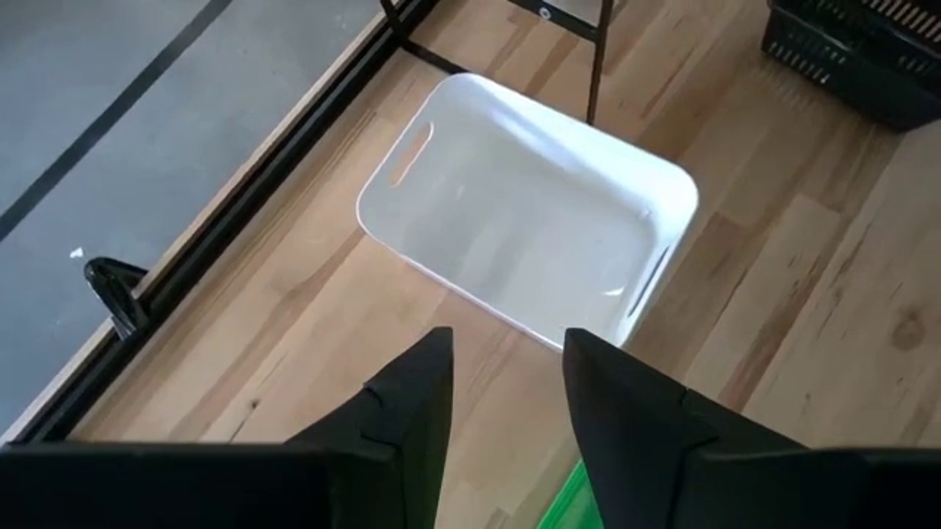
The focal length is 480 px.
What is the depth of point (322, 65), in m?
1.577
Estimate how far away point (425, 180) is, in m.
0.406
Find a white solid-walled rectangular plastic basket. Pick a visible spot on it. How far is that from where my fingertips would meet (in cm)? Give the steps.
Where the fingertips would meet: at (518, 351), depth ≈ 11.0 cm
White solid-walled rectangular plastic basket: at (531, 210), depth ≈ 39.2 cm
Ahead = object depth − fingertip depth = 39.2 − 11.0 = 28.2 cm
Right of the fingertips ≈ 3.7 cm
Down from the fingertips ≈ -6.6 cm
Distance = √(ahead² + right² + down²) = √(28.2² + 3.7² + (-6.6)²) = 29.2 cm
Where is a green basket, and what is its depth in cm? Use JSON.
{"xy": [577, 498], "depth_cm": 32.7}
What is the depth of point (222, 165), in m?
1.511
